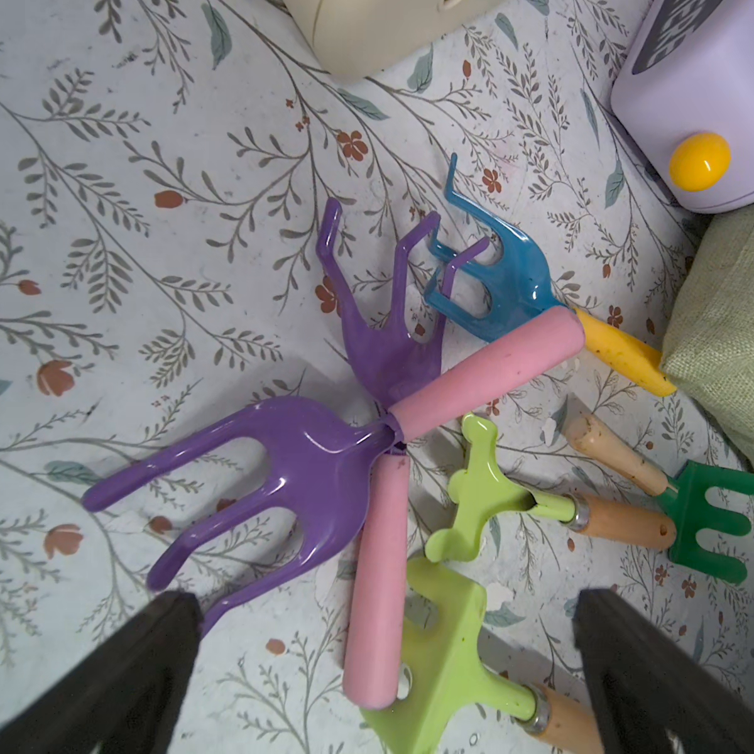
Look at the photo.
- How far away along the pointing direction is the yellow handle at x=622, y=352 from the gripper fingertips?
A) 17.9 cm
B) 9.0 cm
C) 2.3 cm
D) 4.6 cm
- A) 17.9 cm
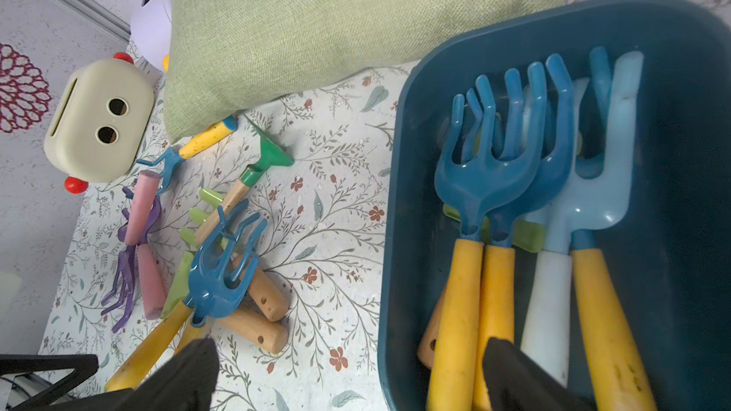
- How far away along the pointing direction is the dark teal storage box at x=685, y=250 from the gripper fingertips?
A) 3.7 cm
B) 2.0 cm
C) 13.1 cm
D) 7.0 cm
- D) 7.0 cm
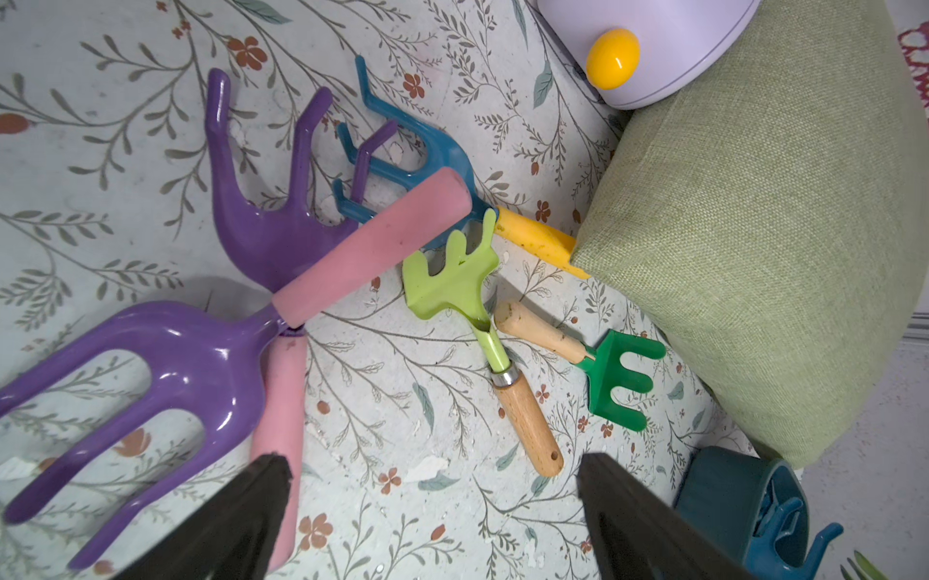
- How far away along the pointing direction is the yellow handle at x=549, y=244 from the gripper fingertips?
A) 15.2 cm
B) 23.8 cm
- A) 15.2 cm
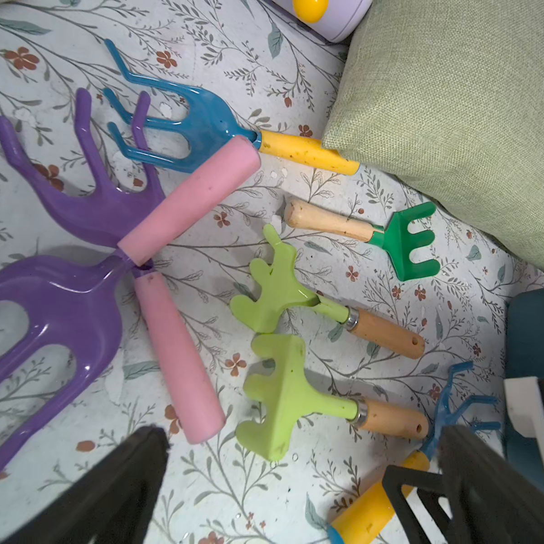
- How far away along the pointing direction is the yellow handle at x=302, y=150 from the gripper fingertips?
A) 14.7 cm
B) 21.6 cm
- B) 21.6 cm
